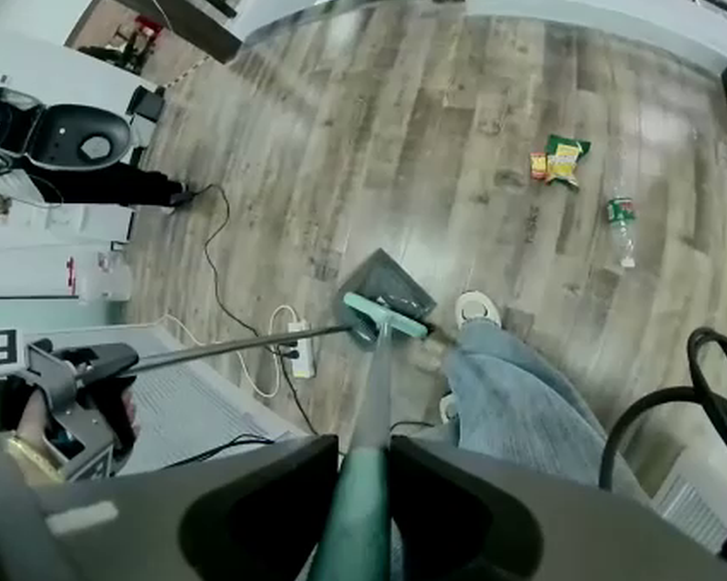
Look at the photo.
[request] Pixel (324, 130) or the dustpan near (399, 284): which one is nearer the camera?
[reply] The closer one is the dustpan near (399, 284).
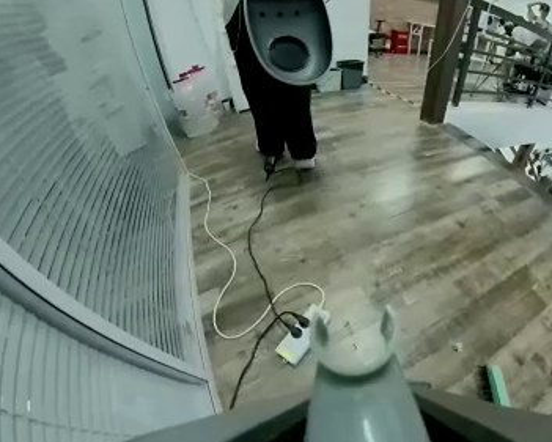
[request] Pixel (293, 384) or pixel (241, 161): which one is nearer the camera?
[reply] The closer one is pixel (293, 384).
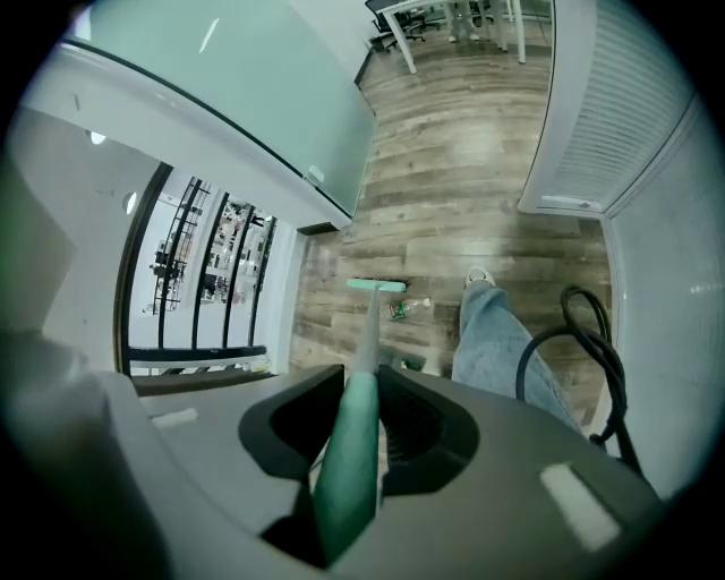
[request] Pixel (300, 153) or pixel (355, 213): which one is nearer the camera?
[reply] The closer one is pixel (300, 153).
